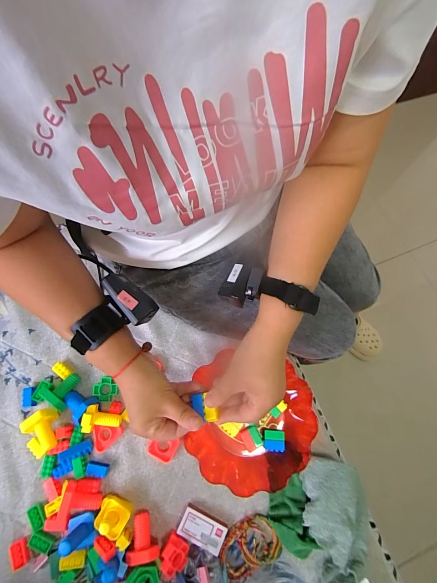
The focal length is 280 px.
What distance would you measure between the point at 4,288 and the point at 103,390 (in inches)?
9.92

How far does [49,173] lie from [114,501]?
46.7 centimetres

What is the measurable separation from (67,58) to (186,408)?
31.7 centimetres

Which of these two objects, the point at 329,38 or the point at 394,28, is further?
the point at 394,28

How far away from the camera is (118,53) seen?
145mm

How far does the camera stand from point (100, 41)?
137 millimetres

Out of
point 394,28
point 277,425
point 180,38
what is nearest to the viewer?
point 180,38

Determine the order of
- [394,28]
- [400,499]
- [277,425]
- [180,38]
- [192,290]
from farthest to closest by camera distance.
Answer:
[400,499] > [277,425] > [192,290] > [394,28] > [180,38]

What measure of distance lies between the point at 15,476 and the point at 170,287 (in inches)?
15.24

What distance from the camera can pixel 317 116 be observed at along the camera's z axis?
0.19 metres

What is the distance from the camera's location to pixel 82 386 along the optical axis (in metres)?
0.48

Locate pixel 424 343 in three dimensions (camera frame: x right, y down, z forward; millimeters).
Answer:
(818, 205, 1117)

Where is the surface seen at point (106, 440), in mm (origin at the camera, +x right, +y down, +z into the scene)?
(-181, 241, 457)

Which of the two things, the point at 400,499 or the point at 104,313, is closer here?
the point at 104,313

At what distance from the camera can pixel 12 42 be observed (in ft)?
0.38

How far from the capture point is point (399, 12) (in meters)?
0.17

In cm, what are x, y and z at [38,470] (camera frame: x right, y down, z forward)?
(-28.3, 28.2, 44.3)

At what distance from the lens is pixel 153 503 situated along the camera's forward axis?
438 mm

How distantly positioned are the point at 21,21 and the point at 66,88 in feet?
0.08

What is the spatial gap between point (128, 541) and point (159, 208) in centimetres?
47.0

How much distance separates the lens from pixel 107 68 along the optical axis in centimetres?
14.4

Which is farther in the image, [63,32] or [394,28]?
[394,28]

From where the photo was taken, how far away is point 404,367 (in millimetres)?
1165
